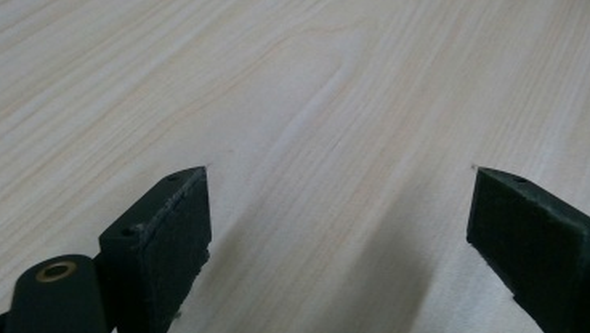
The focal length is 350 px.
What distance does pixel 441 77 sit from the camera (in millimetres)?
148

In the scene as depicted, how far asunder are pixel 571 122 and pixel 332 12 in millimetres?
115

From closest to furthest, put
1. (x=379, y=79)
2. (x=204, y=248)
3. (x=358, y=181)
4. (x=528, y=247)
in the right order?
(x=528, y=247), (x=204, y=248), (x=358, y=181), (x=379, y=79)

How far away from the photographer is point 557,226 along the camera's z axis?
0.216ft

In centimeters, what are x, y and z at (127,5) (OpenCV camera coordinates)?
(-7.7, -7.4, 16.1)

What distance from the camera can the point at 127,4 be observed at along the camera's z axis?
0.531ft

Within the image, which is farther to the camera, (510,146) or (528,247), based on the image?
(510,146)

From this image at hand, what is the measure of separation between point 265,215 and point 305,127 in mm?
38

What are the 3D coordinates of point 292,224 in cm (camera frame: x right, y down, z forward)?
(-0.1, 2.0, 11.9)

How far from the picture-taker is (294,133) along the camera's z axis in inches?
5.28

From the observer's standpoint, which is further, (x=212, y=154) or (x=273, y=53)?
(x=273, y=53)

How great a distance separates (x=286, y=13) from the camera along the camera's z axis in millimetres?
162

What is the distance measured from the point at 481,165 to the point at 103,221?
13.7 cm

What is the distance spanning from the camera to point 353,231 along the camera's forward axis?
118mm

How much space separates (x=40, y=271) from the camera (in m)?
0.06

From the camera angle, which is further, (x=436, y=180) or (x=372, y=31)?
(x=372, y=31)

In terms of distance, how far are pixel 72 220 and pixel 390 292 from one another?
0.11m

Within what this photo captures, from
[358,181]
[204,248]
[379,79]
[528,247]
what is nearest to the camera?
[528,247]

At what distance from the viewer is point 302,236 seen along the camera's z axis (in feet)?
0.39

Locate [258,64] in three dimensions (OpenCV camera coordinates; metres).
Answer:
(-0.015, -0.043, 0.148)

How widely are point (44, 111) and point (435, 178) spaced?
0.495 ft

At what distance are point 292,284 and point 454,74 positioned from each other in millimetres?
112

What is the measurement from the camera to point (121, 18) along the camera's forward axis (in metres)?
0.16
